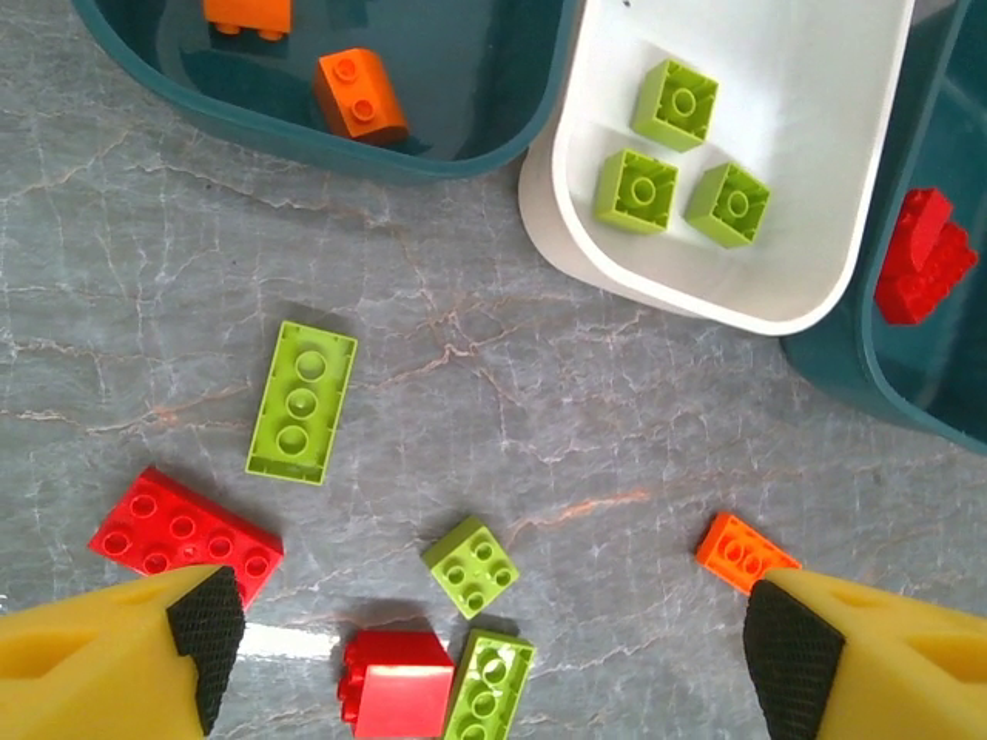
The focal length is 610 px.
**Question:** Considering only the image, should the orange brick at x=731, y=551 be slid left or right to align with the gripper?
**Answer:** left

**Question:** Vertically in the image, from the orange brick at x=731, y=551 to the teal tub at x=474, y=65: up or down?
**Answer:** up

**Question:** To line the gripper up with the teal tub at x=474, y=65 along the image's horizontal axis, should it move left or right?
**Answer:** left

